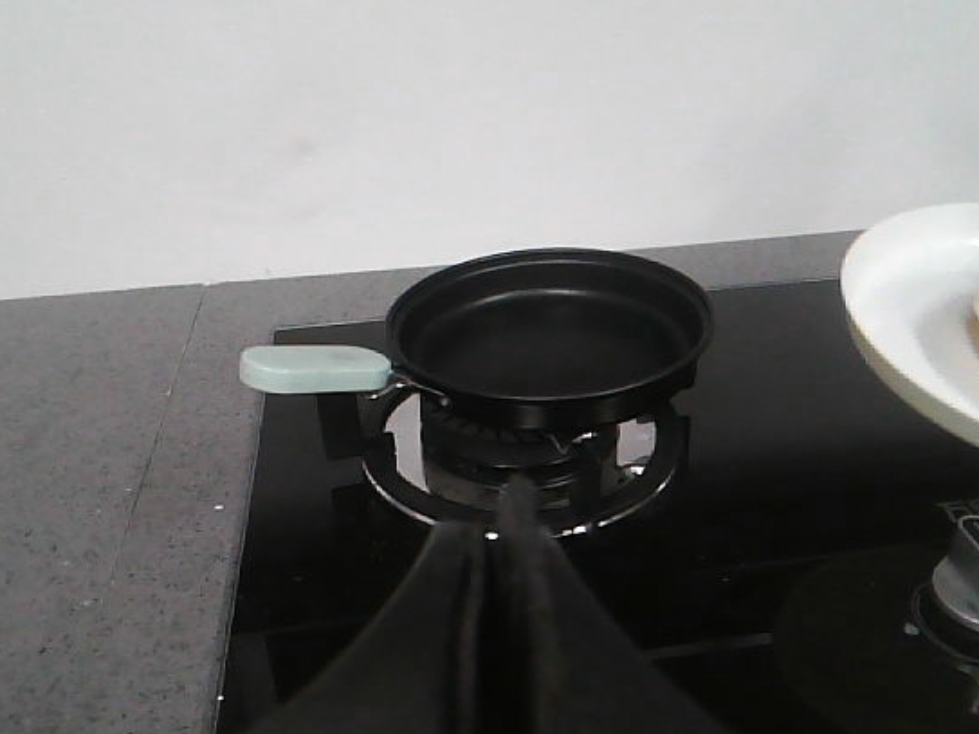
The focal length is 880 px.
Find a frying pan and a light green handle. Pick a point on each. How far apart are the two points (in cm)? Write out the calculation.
Frying pan: pixel (545, 336), depth ≈ 49.5 cm
Light green handle: pixel (285, 370), depth ≈ 35.6 cm
Gap in the image plane ≈ 11.4 cm
Depth gap = 49.5 − 35.6 = 13.9 cm
Distance = √(gap in the image plane² + depth gap²) = √(11.4² + 13.9²) = 18.0 cm
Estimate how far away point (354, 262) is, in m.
0.720
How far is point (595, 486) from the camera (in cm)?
43.6
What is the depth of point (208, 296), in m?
0.689
